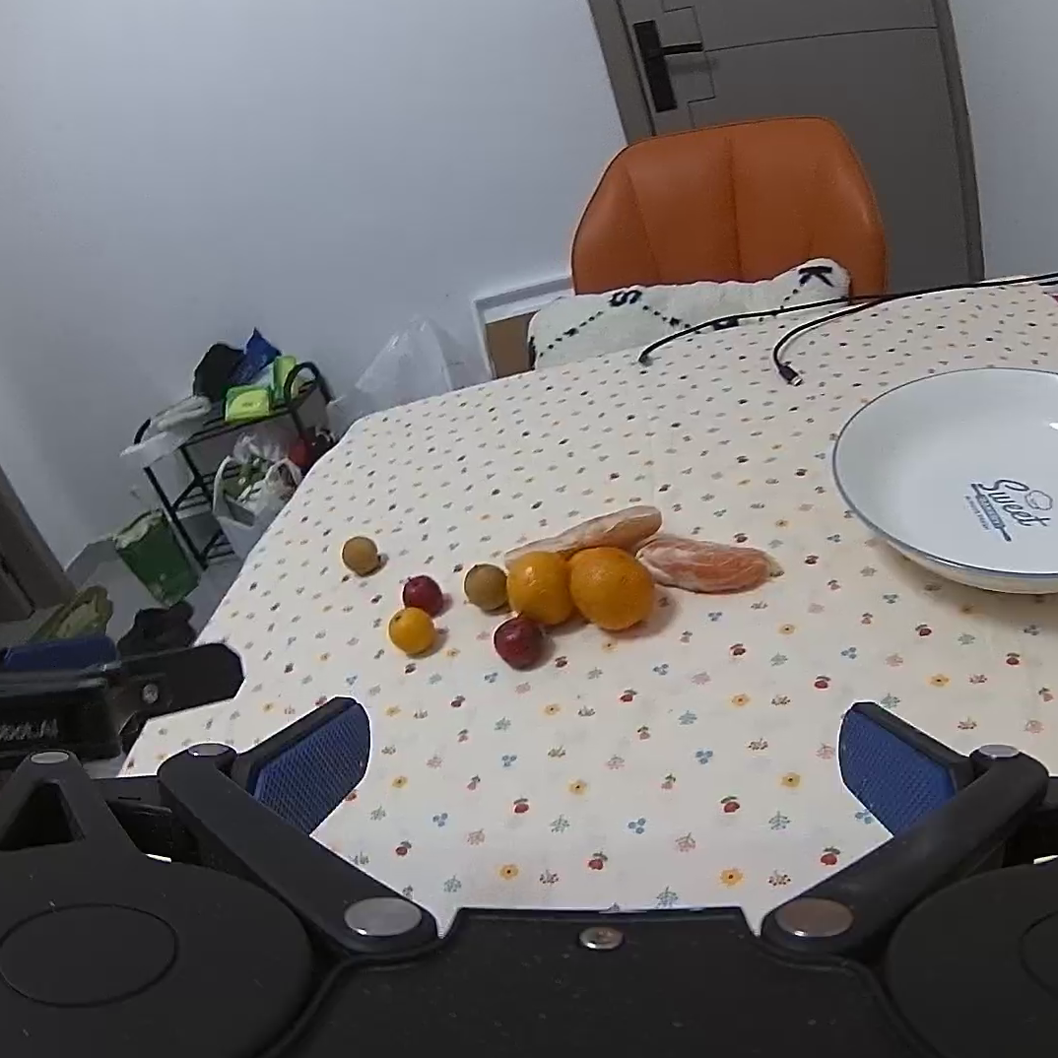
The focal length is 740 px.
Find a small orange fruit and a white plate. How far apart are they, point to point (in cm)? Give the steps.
Small orange fruit: pixel (609, 583), depth ≈ 36.0 cm
White plate: pixel (1024, 481), depth ≈ 37.4 cm
Offset in the image plane ≈ 24.6 cm
Depth offset = 37.4 − 36.0 = 1.4 cm
Distance = √(offset in the image plane² + depth offset²) = √(24.6² + 1.4²) = 24.6 cm
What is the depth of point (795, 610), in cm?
35.6
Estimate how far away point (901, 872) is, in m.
0.064
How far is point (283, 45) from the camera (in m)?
1.477
